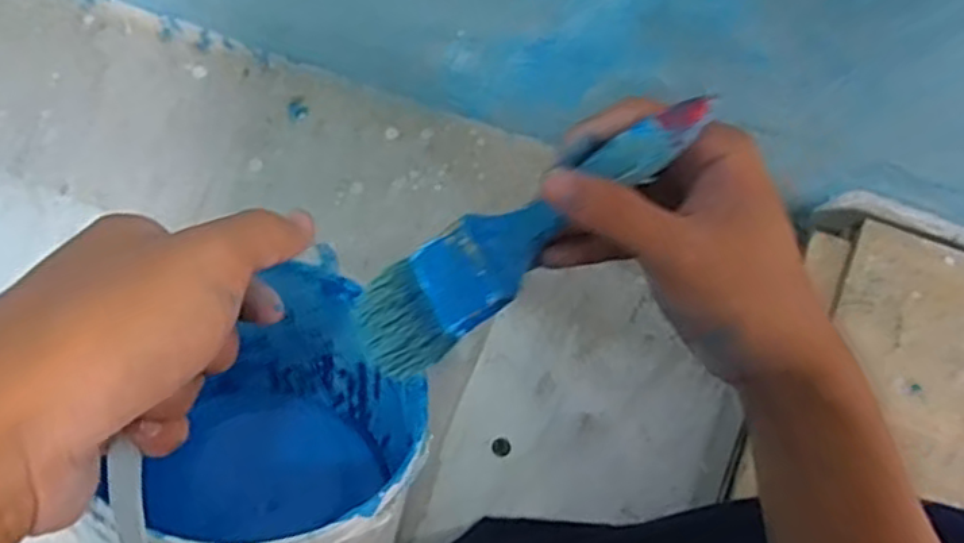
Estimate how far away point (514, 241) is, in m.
0.34
